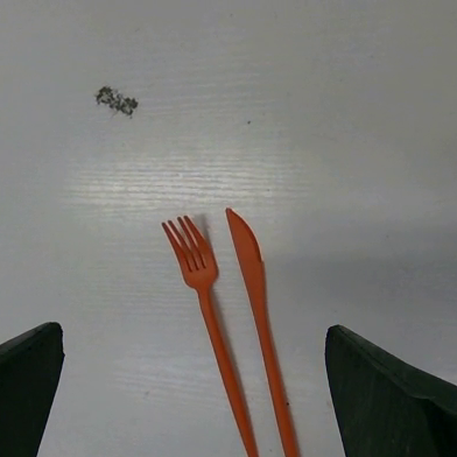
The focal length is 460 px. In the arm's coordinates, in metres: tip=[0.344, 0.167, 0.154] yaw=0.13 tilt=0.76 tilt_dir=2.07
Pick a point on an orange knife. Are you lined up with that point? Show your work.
Orange knife: at (247, 247)
Where the gripper would land if lowered vertically: (274, 272)
Offset right in the image ≈ -0.016 m
Offset up in the image ≈ 0.014 m
Image right, in the arm's axes = (cos(yaw), sin(yaw)) = (cos(0.13), sin(0.13)) = (0.992, 0.130)
Image up, in the arm's axes = (-sin(yaw), cos(yaw)) = (-0.130, 0.992)
Move = offset right × image right + offset up × image up = -0.016 × (0.992, 0.130) + 0.014 × (-0.130, 0.992) = (-0.018, 0.012) m
New position = tip + move = (0.344, 0.167) + (-0.018, 0.012) = (0.326, 0.179) m
Length of the move = √((-0.018)² + 0.012²) = 0.022 m
Lined up (within 0.02 m)? 0.022 ≥ 0.02, so no
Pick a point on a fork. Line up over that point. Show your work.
Fork: at (195, 255)
Where the gripper would land if lowered vertically: (274, 272)
Offset right in the image ≈ -0.049 m
Offset up in the image ≈ 0.007 m
Image right, in the arm's axes = (cos(yaw), sin(yaw)) = (cos(0.13), sin(0.13)) = (0.992, 0.130)
Image up, in the arm's axes = (-sin(yaw), cos(yaw)) = (-0.130, 0.992)
Move = offset right × image right + offset up × image up = -0.049 × (0.992, 0.130) + 0.007 × (-0.130, 0.992) = (-0.050, 0.001) m
New position = tip + move = (0.344, 0.167) + (-0.050, 0.001) = (0.294, 0.168) m
Length of the move = √((-0.050)² + 0.001²) = 0.050 m
Lined up before the move (within 0.02 m)? 0.050 ≥ 0.02, so no
